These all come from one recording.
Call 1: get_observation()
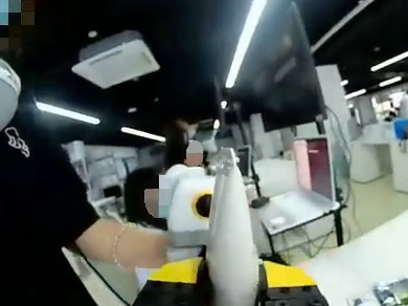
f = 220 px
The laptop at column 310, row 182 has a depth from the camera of 83 centimeters.
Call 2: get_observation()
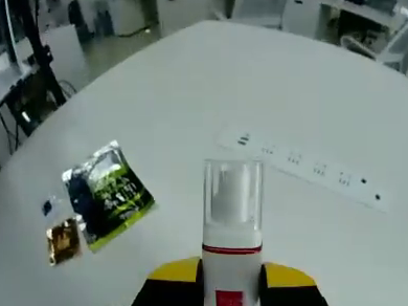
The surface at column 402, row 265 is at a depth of 17 centimeters.
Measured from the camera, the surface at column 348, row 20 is 233 centimeters away.
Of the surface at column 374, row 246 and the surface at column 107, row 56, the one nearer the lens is the surface at column 374, row 246.
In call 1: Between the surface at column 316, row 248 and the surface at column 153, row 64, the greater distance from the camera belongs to the surface at column 153, row 64.
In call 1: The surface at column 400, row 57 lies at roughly 339 centimeters from the camera.
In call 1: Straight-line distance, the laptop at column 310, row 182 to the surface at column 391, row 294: 58 centimeters.
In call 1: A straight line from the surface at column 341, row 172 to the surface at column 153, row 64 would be 381 centimeters long.
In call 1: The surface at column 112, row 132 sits 599 centimeters from the camera.
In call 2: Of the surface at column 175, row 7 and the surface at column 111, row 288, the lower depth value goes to the surface at column 111, row 288.
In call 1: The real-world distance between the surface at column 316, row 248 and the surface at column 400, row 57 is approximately 515 centimeters.
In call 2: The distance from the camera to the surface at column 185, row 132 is 37 centimeters.
